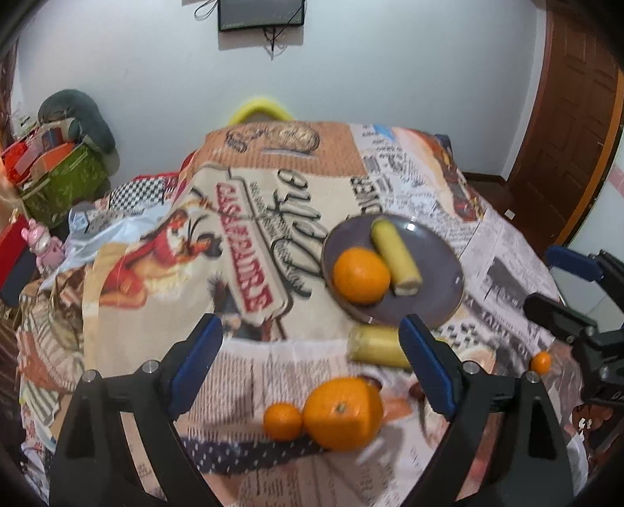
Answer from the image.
depth to the printed newspaper-pattern cloth located at column 247, row 215 ... 38.2 cm.
camera-to-dark purple plate located at column 435, row 299 distance ... 27.5 cm.
true distance the printed newspaper-pattern cloth located at column 247, row 215 to the dark purple plate located at column 435, row 299 ... 30.3 cm.
depth reading for point column 301, row 442 ... 16.9 cm.
point column 279, row 172 distance to camera ... 44.9 cm.
estimated depth of point column 113, row 167 ... 107.6 cm.
nearest pick (point column 343, row 299, point column 264, row 90) ... Point column 343, row 299.
distance to point column 465, row 219 minus distance to point column 317, row 405 ... 23.5 cm.
